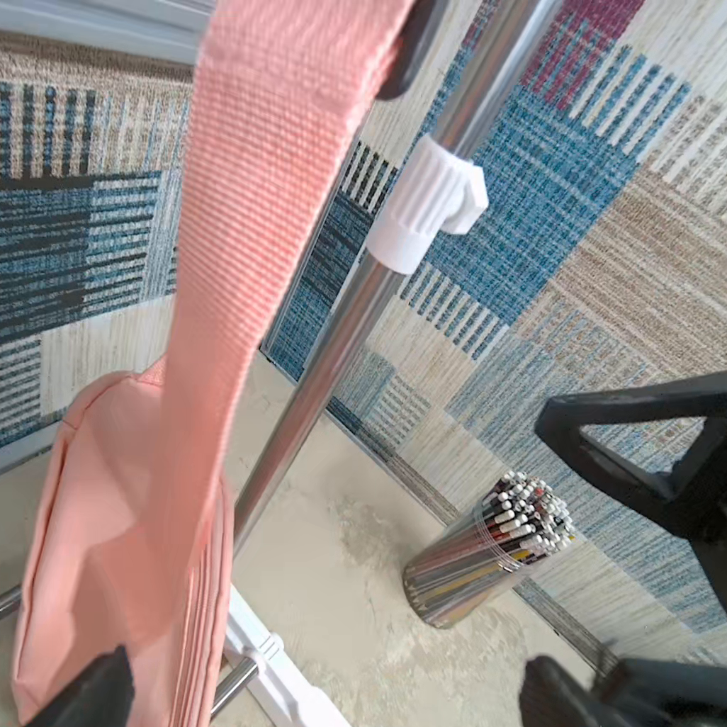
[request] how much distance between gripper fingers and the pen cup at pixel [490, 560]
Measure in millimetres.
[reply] 423 millimetres
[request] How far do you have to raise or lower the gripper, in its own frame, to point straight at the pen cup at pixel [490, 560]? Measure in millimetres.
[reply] 250 millimetres down
